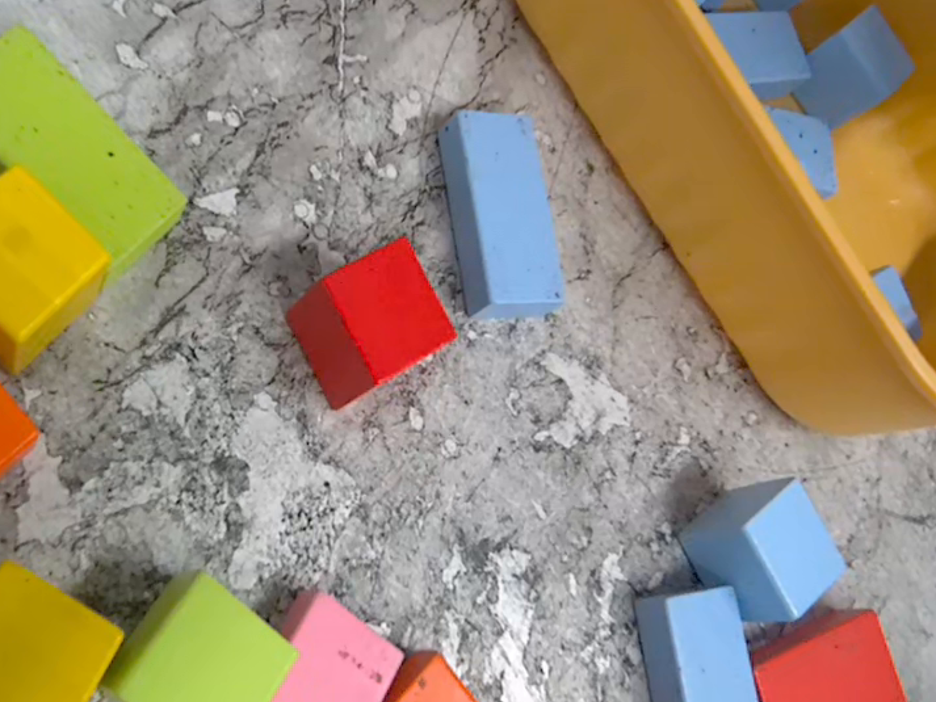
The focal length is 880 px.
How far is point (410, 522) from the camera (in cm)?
24.4
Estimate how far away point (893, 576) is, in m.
0.31
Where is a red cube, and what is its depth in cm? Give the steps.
Location: (370, 319)
Edges: (308, 355), (434, 287)
Apparent span = sqrt((434 - 308)^2 + (355 - 287)^2) = 143 px
Physical span ≈ 3.7 cm
Distance = focal length * physical span / apparent span = 880 * 3.7 / 143 = 22.8 cm
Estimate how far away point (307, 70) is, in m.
0.27
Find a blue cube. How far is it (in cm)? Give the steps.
Location: (764, 549)
Edges: (710, 584), (822, 521)
Apparent span = sqrt((822 - 710)^2 + (584 - 521)^2) = 129 px
Physical span ≈ 3.7 cm
Distance = focal length * physical span / apparent span = 880 * 3.7 / 129 = 25.2 cm
